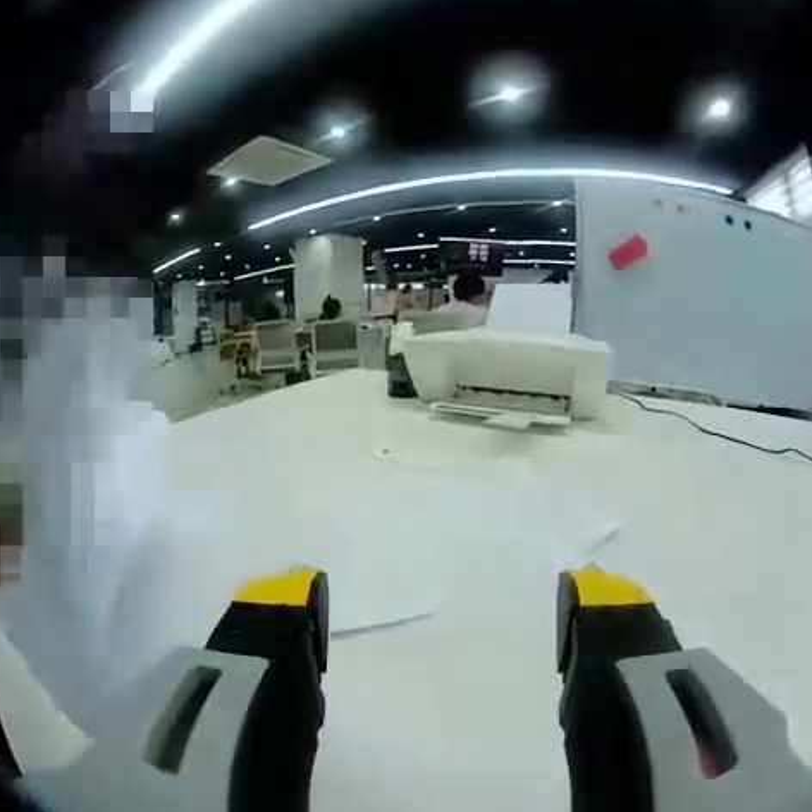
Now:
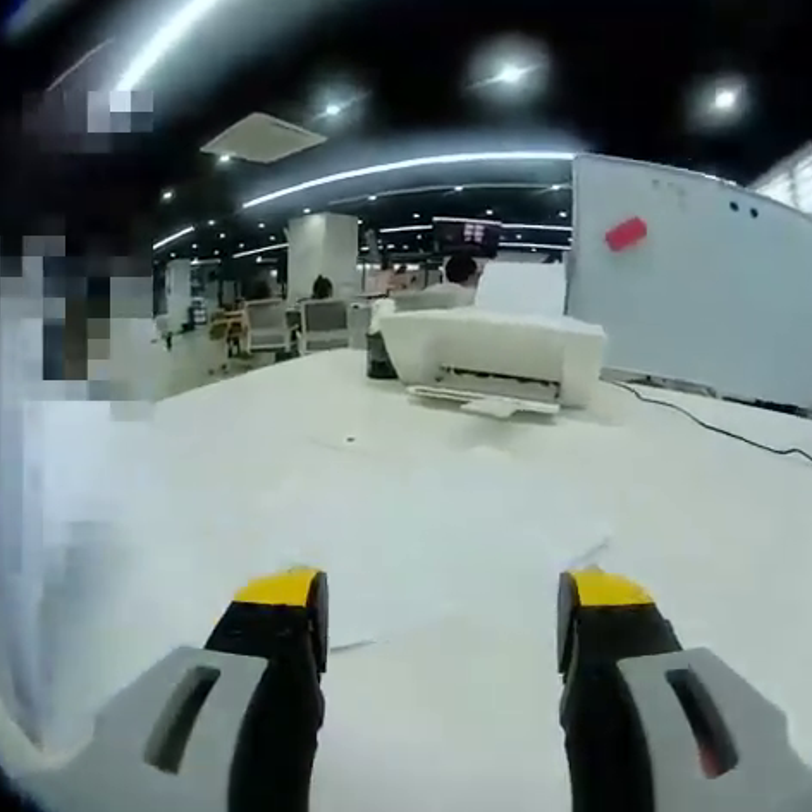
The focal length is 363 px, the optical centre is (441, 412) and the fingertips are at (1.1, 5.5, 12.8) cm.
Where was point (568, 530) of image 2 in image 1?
[575, 530]
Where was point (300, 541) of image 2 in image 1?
[321, 547]
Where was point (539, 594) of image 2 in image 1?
[542, 593]
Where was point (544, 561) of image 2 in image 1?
[547, 561]
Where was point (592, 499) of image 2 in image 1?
[603, 497]
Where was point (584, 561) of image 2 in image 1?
[584, 558]
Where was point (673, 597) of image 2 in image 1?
[678, 599]
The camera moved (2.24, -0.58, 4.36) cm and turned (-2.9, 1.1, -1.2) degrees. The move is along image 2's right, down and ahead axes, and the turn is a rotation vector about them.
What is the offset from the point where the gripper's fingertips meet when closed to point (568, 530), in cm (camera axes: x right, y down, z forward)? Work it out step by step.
Same point in image 1: (575, 530)
Lens distortion: too large to triangulate
Depth ~ 29.9 cm
Right of the camera ~ 11.4 cm
Down from the camera ~ 10.5 cm
Offset = (right, down, depth) - fingertips = (11.4, 10.5, 29.9) - (1.1, 5.5, 12.8) = (10.3, 5.0, 17.1) cm
Between the fingers? no
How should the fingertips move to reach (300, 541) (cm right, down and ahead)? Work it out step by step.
Same point in image 1: (321, 547)
Lens distortion: too large to triangulate
Depth ~ 27.4 cm
Right of the camera ~ -11.8 cm
Down from the camera ~ 10.7 cm
Offset = (right, down, depth) - fingertips = (-11.8, 10.7, 27.4) - (1.1, 5.5, 12.8) = (-12.9, 5.2, 14.6) cm
Between the fingers? no
